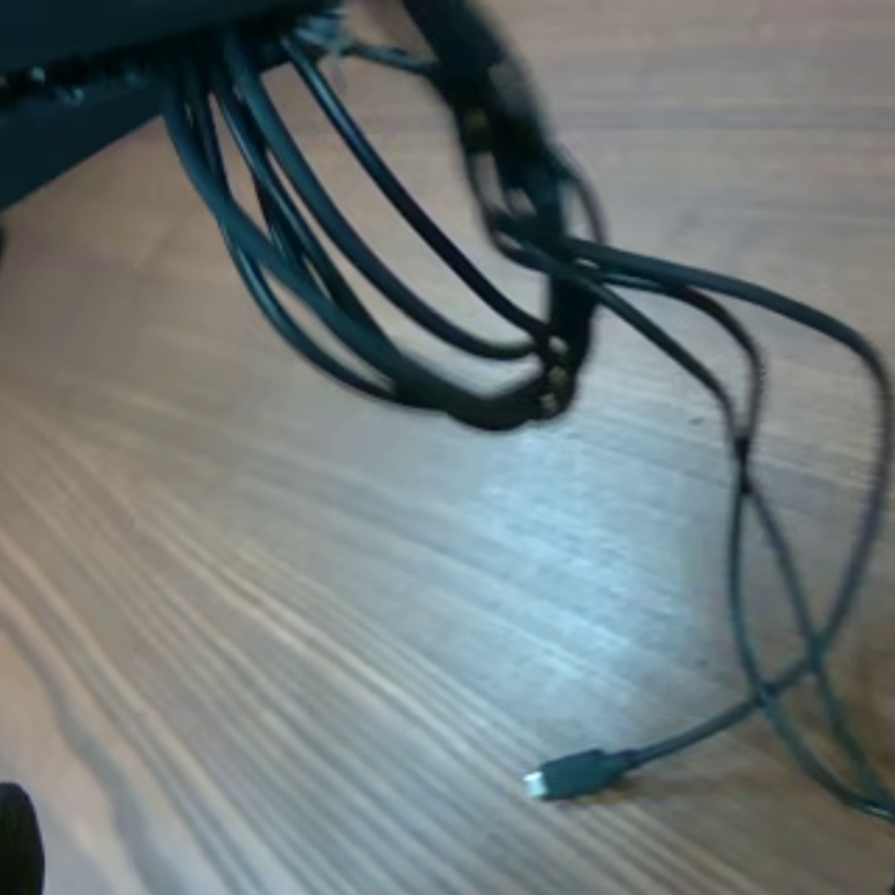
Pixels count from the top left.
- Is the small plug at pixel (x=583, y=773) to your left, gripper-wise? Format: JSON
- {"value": false}
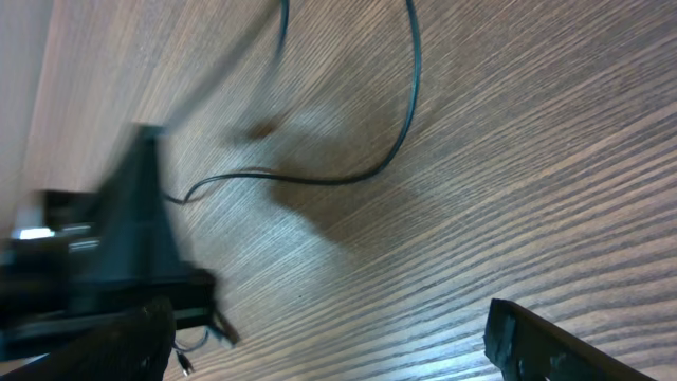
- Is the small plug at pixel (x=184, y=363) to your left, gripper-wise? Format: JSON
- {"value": true}
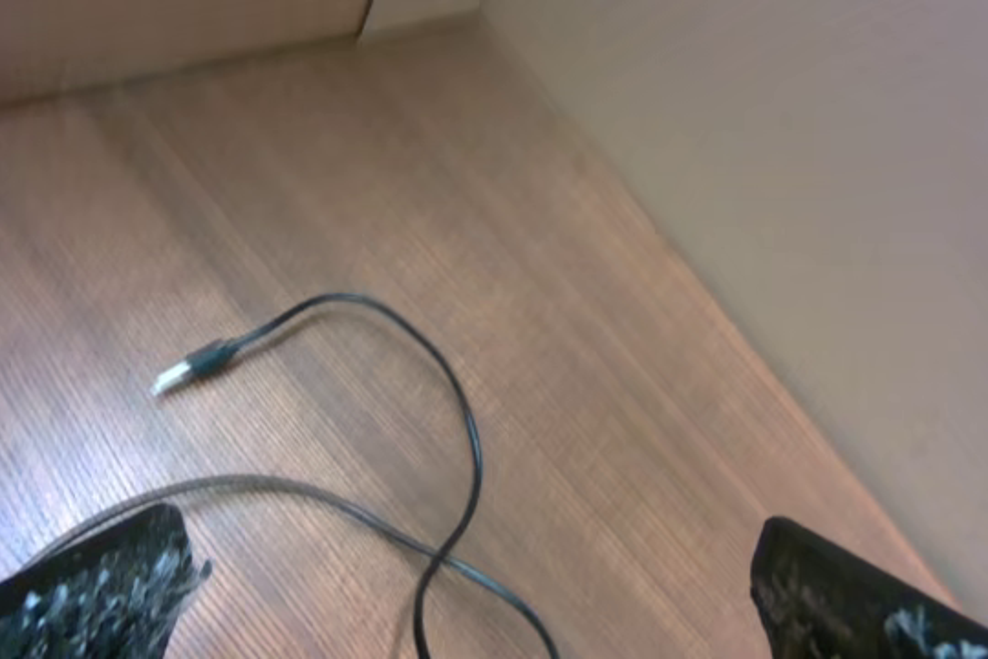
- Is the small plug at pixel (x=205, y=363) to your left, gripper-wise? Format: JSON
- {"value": true}
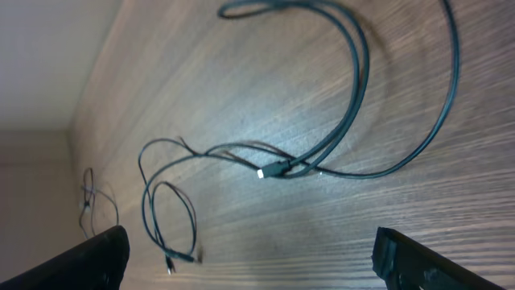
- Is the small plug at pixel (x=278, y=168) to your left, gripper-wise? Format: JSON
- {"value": false}
